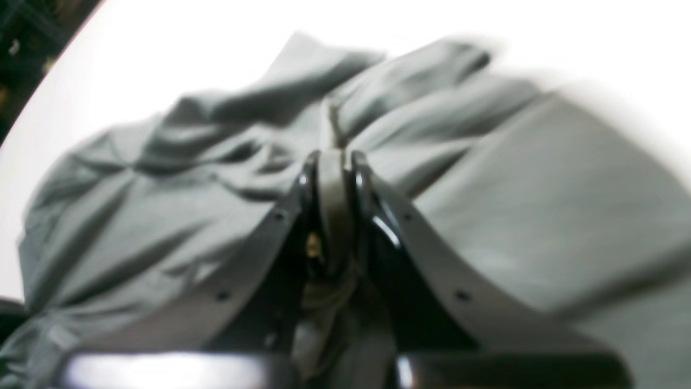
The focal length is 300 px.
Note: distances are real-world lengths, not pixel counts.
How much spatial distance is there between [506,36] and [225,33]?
0.25 meters

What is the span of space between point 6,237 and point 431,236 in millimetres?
424

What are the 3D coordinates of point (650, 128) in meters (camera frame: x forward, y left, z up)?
(0.131, -0.137, 0.030)

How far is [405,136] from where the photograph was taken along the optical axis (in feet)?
0.51

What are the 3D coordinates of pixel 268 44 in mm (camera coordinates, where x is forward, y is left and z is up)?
(257, 68, 131)

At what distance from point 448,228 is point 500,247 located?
2.2 centimetres

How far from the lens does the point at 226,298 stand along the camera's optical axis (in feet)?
0.18

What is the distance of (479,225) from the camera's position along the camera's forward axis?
128mm

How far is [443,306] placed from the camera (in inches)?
2.10

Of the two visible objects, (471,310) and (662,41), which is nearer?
(471,310)

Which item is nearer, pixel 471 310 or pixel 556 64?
pixel 471 310

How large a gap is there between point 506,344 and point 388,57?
0.640 ft

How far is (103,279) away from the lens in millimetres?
176

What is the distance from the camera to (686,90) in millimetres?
132

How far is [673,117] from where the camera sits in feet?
0.43

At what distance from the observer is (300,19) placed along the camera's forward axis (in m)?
0.26

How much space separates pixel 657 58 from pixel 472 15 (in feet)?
0.33

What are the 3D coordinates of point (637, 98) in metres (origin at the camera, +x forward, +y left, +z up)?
(0.138, -0.138, 0.046)

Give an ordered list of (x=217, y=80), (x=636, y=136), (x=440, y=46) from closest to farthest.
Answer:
(x=636, y=136) < (x=440, y=46) < (x=217, y=80)

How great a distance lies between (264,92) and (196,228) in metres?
0.10

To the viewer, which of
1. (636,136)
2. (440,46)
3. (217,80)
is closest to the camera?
(636,136)

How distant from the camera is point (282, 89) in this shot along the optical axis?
7.77 inches

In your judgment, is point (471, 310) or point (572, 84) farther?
point (572, 84)
